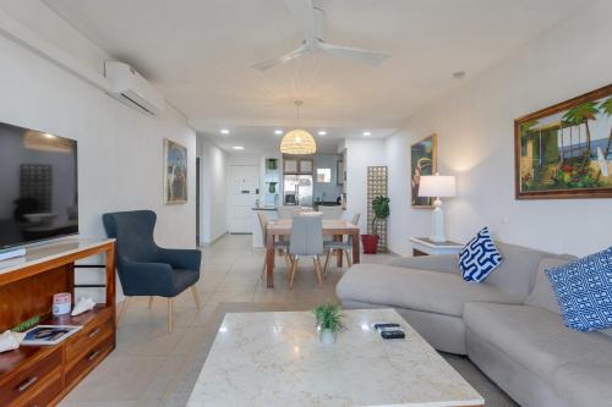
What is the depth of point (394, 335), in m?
1.73
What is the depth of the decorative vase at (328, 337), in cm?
164.9
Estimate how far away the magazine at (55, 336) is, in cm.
185.5
